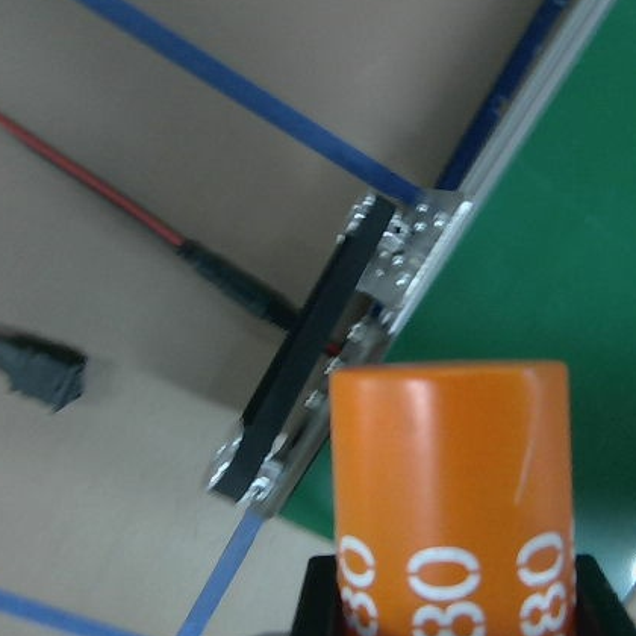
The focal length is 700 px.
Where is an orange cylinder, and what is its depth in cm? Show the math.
Pixel: (450, 523)
Opposite edges: (337, 539), (573, 530)
Size in the image = √((573 - 337)² + (539 - 530)²) = 236 px
Real size ≈ 4.4 cm
Distance = focal length × real size / size in the image = 700 × 4.4 / 236 = 13.1 cm
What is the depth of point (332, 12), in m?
0.286
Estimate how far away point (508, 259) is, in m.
0.250
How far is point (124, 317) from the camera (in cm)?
29.2
